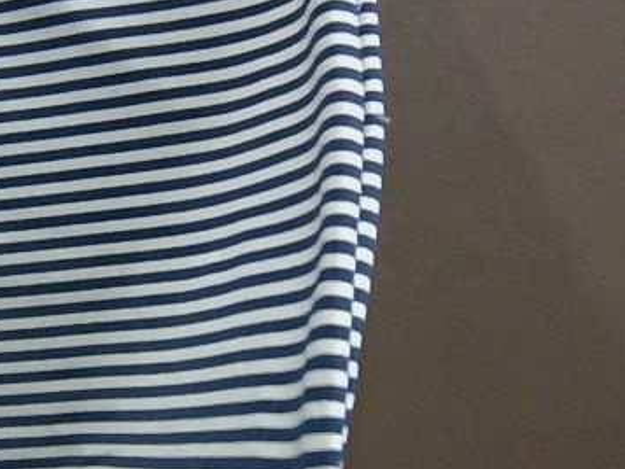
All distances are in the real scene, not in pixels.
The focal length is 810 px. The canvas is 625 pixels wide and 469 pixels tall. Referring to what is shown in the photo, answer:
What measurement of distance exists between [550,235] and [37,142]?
0.455 feet

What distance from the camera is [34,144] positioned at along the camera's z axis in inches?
8.38

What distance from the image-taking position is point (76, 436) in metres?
0.199

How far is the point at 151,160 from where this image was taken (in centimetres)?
21.2

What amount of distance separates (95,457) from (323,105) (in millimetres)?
104

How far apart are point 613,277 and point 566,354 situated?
2.3 centimetres

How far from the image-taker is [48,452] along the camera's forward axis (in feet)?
0.652

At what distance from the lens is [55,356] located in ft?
0.668

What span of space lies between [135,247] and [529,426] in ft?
0.373

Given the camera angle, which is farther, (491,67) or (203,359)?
(491,67)

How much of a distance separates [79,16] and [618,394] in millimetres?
174

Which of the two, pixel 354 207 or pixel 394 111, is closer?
pixel 354 207

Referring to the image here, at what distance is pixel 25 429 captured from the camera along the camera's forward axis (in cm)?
20.0

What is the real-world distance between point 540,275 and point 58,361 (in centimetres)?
12.8

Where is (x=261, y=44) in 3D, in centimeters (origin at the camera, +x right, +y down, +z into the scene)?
(-1.3, -5.0, 21.4)

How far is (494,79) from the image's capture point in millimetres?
220

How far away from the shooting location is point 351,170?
0.641ft

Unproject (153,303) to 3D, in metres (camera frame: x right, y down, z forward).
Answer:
(-0.041, 0.018, 0.205)

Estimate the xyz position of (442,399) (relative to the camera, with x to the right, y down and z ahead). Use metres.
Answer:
(0.034, 0.044, 0.220)

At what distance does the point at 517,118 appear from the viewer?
8.65 inches
